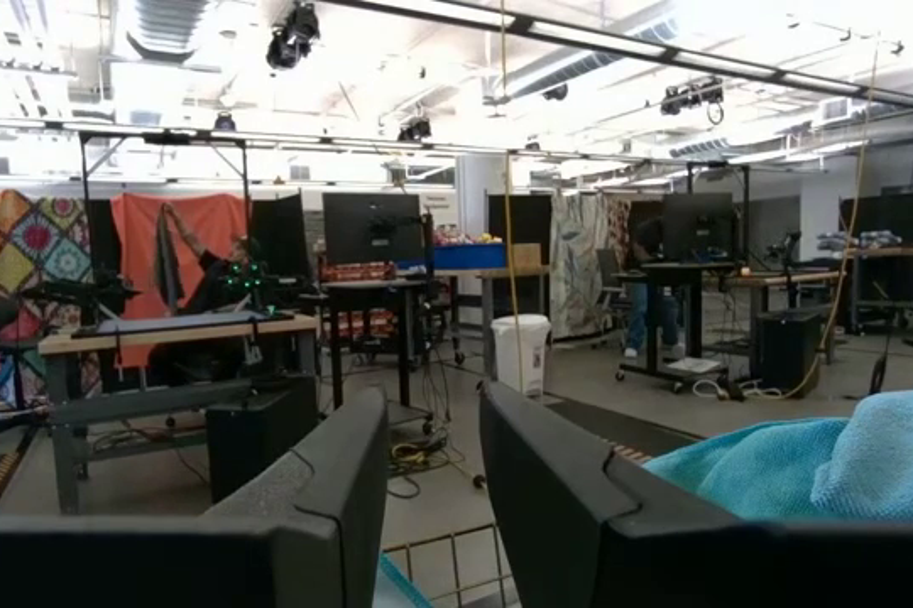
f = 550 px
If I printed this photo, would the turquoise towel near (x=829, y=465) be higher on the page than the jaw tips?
no

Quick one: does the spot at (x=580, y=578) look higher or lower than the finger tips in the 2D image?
lower

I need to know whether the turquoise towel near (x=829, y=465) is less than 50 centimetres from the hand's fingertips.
yes

